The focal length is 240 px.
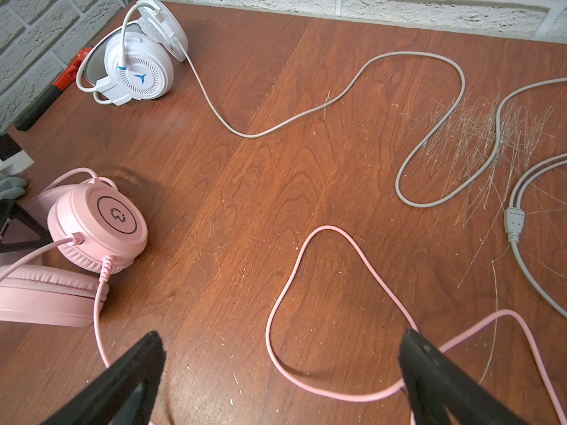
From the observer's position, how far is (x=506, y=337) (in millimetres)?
221

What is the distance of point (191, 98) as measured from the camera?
0.42m

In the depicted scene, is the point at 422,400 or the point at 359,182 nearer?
the point at 422,400

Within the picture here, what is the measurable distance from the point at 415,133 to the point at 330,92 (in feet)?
0.45

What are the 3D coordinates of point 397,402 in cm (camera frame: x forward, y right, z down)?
(21.8, 10.1, 15.8)

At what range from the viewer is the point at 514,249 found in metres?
0.24

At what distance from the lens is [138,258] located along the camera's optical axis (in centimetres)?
31.9

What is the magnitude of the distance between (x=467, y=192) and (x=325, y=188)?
0.517 feet

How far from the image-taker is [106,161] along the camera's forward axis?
399 millimetres

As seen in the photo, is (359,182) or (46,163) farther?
(46,163)

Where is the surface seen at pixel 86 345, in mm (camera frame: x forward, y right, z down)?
(287, -237, 150)

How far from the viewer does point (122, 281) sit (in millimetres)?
310

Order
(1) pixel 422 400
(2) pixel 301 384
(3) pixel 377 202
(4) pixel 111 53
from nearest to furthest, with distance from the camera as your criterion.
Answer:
1. (1) pixel 422 400
2. (2) pixel 301 384
3. (3) pixel 377 202
4. (4) pixel 111 53

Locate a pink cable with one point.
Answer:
[329,227]

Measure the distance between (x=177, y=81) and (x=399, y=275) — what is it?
47.5cm

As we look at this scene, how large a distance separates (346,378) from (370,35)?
1.525ft

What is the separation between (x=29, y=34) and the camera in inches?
20.63

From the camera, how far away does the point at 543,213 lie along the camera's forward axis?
251 mm
